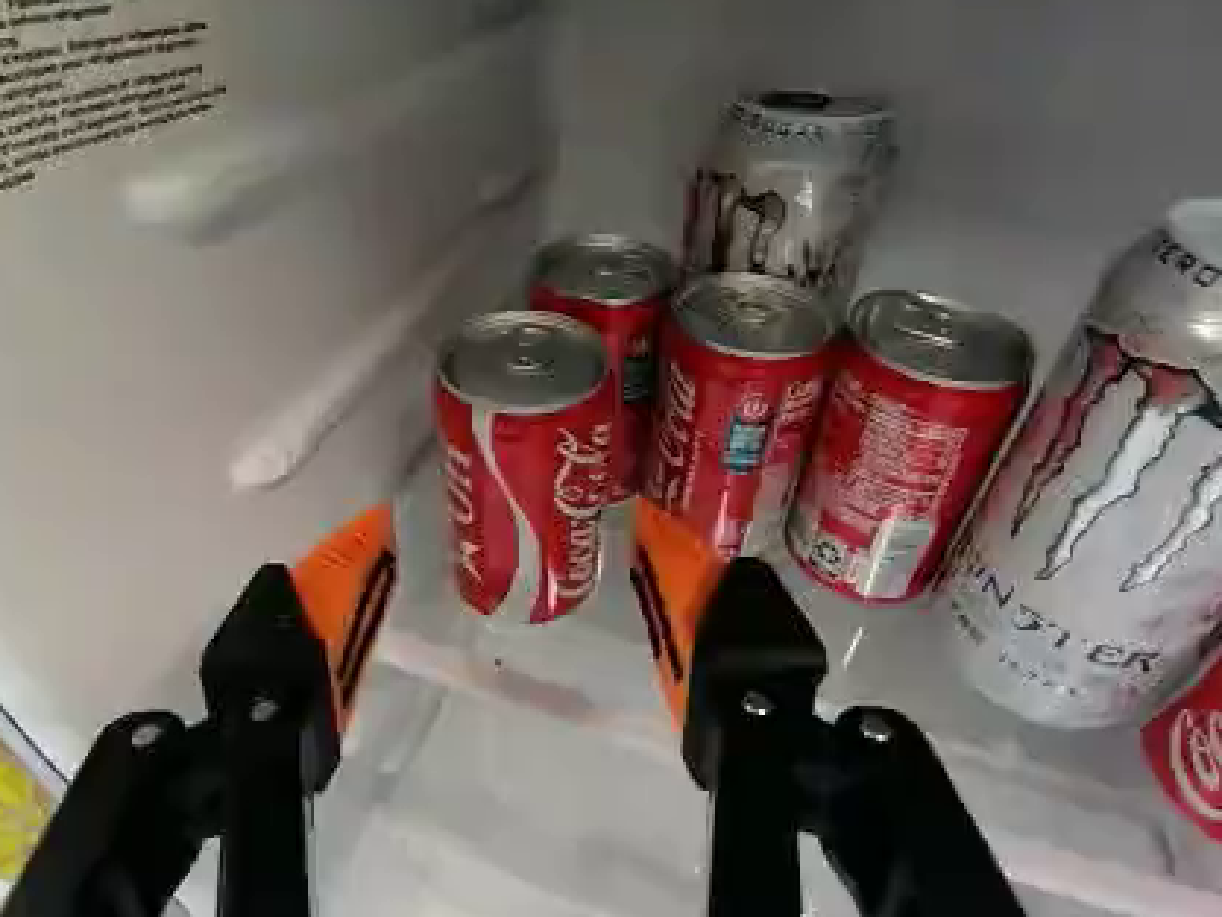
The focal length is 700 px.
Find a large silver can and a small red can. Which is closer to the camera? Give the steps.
Large silver can: pixel (1179, 470), depth ≈ 16.1 cm
Small red can: pixel (534, 470), depth ≈ 20.8 cm
Compare the depths: 16.1 < 20.8
Closer: large silver can
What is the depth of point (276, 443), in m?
0.219
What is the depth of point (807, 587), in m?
0.269
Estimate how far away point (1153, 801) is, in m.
0.205
